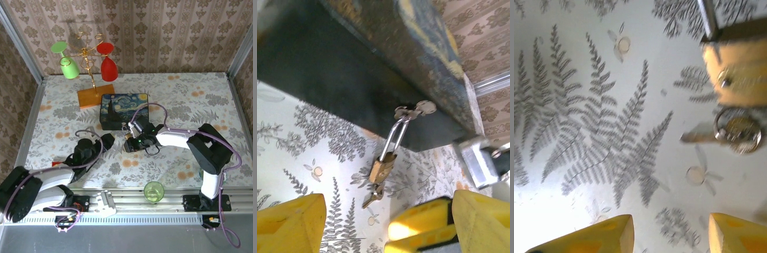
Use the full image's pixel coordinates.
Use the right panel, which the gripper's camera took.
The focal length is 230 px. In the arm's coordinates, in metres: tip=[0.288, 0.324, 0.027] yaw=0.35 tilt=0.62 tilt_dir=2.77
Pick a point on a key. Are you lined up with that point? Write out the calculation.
Key: at (727, 132)
Where the gripper would land if lowered vertically: (685, 213)
Gap right in the picture ≈ 0.021 m
Gap up in the picture ≈ 0.037 m
Picture right, in the arm's axes = (cos(yaw), sin(yaw)) = (cos(0.35), sin(0.35)) = (0.939, 0.343)
Picture up, in the arm's axes = (-sin(yaw), cos(yaw)) = (-0.343, 0.939)
Move = gap right × picture right + gap up × picture up = 0.021 × (0.939, 0.343) + 0.037 × (-0.343, 0.939) = (0.007, 0.042) m
Goal = tip + move = (0.288, 0.324) + (0.007, 0.042) = (0.295, 0.366) m
Distance to move = √(0.007² + 0.042²) = 0.043 m
Lined up (within 0.02 m)? 0.043 ≥ 0.02, so no
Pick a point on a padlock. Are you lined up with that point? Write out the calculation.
Padlock: at (753, 64)
Where the gripper would land if lowered vertically: (685, 213)
Gap right in the picture ≈ 0.034 m
Gap up in the picture ≈ 0.058 m
Picture right, in the arm's axes = (cos(yaw), sin(yaw)) = (cos(0.35), sin(0.35)) = (0.939, 0.343)
Picture up, in the arm's axes = (-sin(yaw), cos(yaw)) = (-0.343, 0.939)
Move = gap right × picture right + gap up × picture up = 0.034 × (0.939, 0.343) + 0.058 × (-0.343, 0.939) = (0.012, 0.066) m
Goal = tip + move = (0.288, 0.324) + (0.012, 0.066) = (0.300, 0.390) m
Distance to move = √(0.012² + 0.066²) = 0.067 m
Lined up (within 0.02 m)? 0.067 ≥ 0.02, so no
